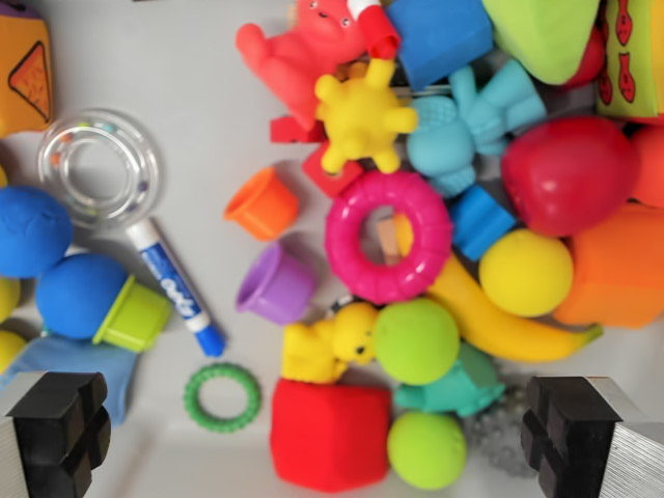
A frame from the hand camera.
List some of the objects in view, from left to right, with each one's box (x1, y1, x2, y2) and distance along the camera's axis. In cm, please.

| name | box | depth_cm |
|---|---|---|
| blue ball | [0, 187, 74, 278] | 34.1 |
| blue ball | [36, 253, 129, 339] | 36.2 |
| clear ring rattle | [38, 110, 160, 229] | 38.0 |
| blue dry-erase marker | [127, 219, 225, 357] | 38.9 |
| green beaded ring | [184, 363, 261, 434] | 43.4 |
| orange toy cup | [224, 167, 299, 241] | 35.4 |
| purple toy cup | [237, 243, 315, 326] | 36.3 |
| red block | [270, 116, 327, 143] | 35.1 |
| red block | [271, 380, 391, 493] | 39.1 |
| red block | [303, 141, 364, 198] | 36.1 |
| yellow spiky toy | [315, 59, 418, 174] | 31.8 |
| magenta ring toy | [326, 171, 452, 305] | 35.1 |
| green ball | [376, 299, 460, 386] | 34.9 |
| green ball | [388, 412, 467, 491] | 39.9 |
| yellow toy banana | [394, 216, 603, 363] | 38.7 |
| red toy apple | [502, 116, 640, 238] | 32.0 |
| orange toy cup | [555, 203, 664, 329] | 35.9 |

